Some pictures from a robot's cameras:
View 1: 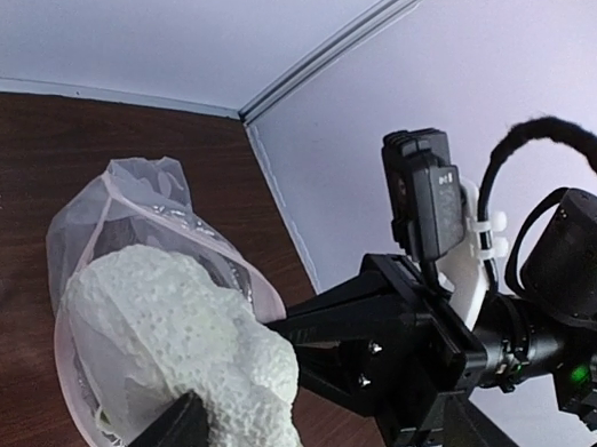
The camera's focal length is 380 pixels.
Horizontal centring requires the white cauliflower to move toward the right.
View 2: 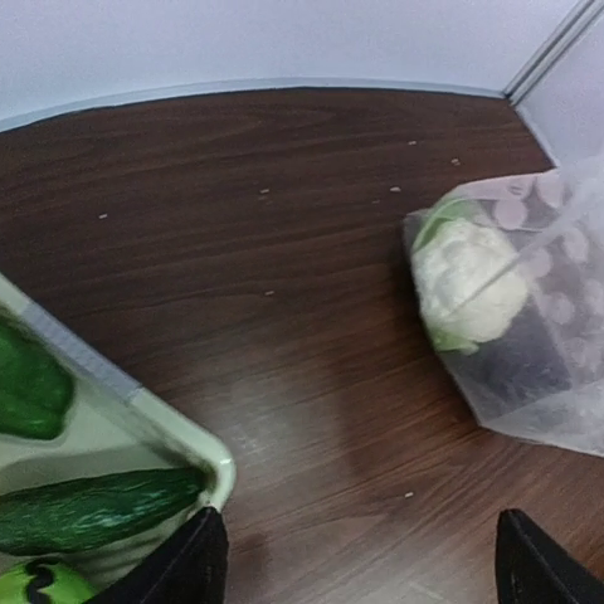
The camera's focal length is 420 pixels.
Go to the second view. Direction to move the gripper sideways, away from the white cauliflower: left.
